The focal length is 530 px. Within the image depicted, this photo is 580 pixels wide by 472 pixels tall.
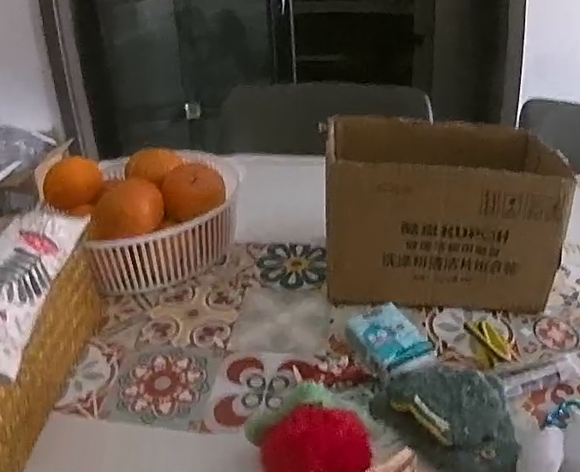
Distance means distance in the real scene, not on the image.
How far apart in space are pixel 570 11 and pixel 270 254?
1405 mm

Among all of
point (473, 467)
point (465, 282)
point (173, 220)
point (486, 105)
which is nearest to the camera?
point (473, 467)

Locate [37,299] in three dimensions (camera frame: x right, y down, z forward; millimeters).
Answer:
(-187, 41, 356)

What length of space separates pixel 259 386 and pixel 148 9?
163.0cm

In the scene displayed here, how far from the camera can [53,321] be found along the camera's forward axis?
42.3cm

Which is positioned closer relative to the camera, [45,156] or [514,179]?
[514,179]

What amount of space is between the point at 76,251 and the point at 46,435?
17.4cm

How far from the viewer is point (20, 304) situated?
13.18 inches

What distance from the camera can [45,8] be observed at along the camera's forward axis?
1585 mm

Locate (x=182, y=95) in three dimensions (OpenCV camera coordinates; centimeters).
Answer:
(-38.0, -51.6, 183.8)

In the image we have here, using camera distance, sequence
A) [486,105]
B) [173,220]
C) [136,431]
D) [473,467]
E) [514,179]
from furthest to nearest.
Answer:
[486,105] → [173,220] → [514,179] → [136,431] → [473,467]

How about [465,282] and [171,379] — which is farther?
[465,282]

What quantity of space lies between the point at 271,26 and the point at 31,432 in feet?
5.148

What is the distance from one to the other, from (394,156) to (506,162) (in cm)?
13.2

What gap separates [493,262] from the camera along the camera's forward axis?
1.575 ft

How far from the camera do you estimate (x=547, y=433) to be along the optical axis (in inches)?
12.62

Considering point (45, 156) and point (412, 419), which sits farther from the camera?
point (45, 156)

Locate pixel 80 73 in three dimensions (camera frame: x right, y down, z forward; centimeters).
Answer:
(-75.2, -62.5, 177.3)

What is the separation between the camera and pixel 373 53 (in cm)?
206.1

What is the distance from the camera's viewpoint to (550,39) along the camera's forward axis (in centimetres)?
144.7

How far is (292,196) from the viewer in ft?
2.478

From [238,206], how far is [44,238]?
1.183 ft

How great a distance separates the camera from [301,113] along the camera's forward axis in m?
0.897
